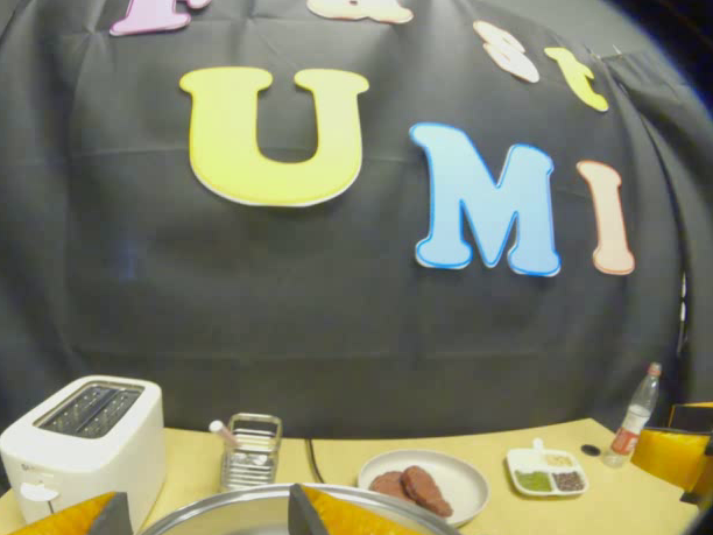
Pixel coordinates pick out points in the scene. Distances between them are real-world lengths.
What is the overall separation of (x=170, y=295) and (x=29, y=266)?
286 millimetres

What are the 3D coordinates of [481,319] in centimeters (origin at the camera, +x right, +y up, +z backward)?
(26.8, -11.0, -74.5)

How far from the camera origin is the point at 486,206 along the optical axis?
74.0cm

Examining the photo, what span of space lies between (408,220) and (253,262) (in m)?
0.30

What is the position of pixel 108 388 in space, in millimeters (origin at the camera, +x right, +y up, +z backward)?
(-301, -172, -365)

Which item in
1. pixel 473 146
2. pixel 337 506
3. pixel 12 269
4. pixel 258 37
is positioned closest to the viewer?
pixel 337 506

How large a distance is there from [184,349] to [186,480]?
26.3 cm

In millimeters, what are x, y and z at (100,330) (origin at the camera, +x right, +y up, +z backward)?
(-440, -120, -528)

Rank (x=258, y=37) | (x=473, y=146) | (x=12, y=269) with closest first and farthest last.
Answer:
(x=12, y=269), (x=258, y=37), (x=473, y=146)

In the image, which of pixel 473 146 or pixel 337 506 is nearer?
pixel 337 506

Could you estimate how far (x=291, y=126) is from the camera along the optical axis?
634 mm

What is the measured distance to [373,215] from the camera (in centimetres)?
67.0

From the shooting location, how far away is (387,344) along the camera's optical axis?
69.1 cm

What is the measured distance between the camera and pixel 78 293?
20.22 inches

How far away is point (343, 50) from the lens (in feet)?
2.19

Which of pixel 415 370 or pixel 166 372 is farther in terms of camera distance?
pixel 415 370

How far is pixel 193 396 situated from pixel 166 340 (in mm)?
132

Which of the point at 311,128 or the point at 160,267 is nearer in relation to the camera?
the point at 160,267

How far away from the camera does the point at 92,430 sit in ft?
0.84

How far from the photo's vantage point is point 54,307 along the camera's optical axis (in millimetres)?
497

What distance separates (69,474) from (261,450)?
0.911 ft

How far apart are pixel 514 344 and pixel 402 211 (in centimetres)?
40.5

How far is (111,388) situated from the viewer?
366 mm
